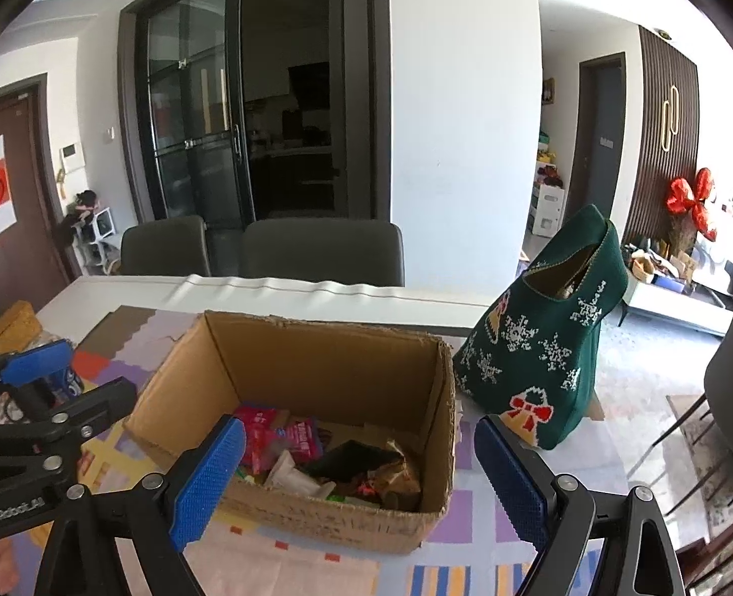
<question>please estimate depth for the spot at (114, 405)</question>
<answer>about 9.6cm</answer>
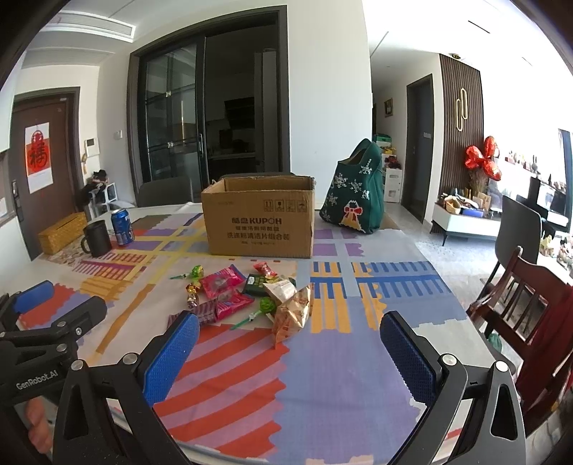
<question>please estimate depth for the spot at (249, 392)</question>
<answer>about 20.6cm</answer>
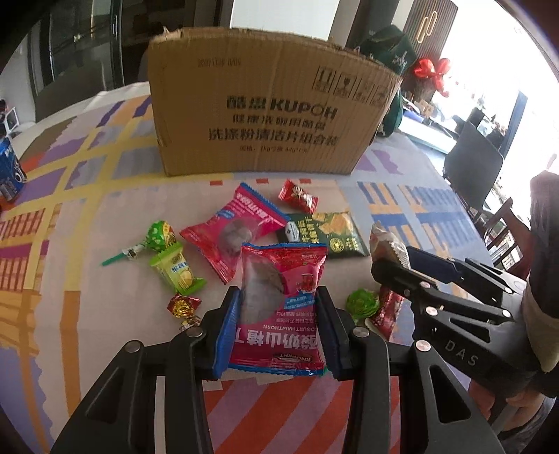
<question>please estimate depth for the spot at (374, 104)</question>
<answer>about 16.9cm</answer>
